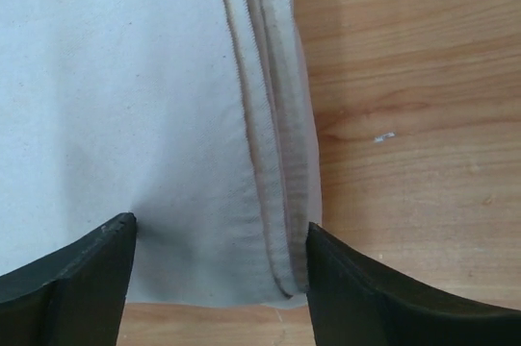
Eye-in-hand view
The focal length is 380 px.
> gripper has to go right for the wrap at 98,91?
No.
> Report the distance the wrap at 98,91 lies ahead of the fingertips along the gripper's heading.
About 4.4 cm.
